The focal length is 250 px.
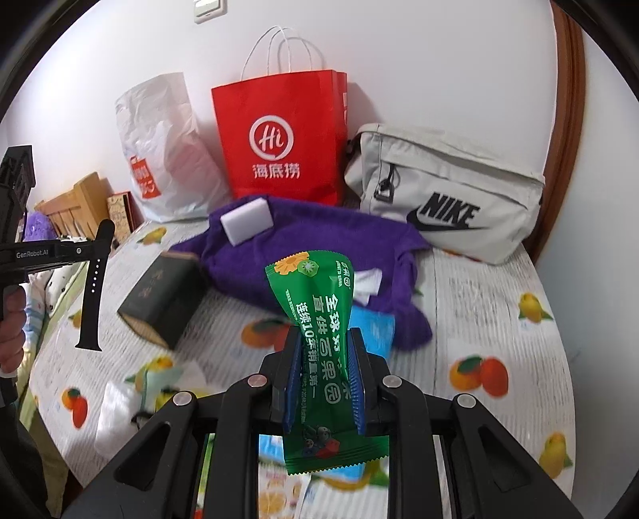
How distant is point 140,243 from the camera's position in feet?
1.44

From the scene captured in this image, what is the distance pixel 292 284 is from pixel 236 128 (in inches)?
15.56

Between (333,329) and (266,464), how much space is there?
0.17 metres

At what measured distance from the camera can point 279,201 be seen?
45.0 centimetres

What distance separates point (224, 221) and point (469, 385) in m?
0.42

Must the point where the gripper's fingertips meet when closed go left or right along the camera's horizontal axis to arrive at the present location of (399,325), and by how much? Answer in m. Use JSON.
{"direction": "right", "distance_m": 0.078}

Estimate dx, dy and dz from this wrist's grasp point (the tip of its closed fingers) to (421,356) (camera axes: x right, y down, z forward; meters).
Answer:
(0.108, 0.060, 0.123)

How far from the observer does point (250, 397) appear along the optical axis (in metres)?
0.07

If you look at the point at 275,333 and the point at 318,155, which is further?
the point at 318,155

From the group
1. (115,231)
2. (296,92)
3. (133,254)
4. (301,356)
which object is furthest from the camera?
(115,231)

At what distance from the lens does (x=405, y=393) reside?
6.9 centimetres

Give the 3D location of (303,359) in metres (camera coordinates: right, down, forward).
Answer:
(-0.010, 0.040, 0.107)

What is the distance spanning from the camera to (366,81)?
375 millimetres

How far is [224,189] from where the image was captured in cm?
48.7

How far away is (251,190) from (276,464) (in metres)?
0.47

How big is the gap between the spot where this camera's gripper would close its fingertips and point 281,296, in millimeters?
34

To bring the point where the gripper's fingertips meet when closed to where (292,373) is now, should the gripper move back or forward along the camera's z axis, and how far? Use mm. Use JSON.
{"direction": "back", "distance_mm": 47}

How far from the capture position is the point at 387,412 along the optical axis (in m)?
0.07

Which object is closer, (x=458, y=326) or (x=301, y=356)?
(x=301, y=356)

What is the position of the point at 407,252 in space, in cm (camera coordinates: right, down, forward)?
(11.6, -2.7, 33.2)

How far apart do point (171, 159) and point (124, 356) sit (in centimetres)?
35.3

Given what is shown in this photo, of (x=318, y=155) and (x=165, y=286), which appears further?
(x=318, y=155)

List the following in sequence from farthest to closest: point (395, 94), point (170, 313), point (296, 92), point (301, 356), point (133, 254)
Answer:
point (133, 254), point (395, 94), point (296, 92), point (170, 313), point (301, 356)

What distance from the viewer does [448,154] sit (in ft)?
1.01

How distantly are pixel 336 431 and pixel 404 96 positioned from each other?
531mm

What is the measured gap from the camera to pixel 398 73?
348mm

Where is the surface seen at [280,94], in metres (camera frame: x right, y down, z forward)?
(-0.073, -0.293, 0.324)
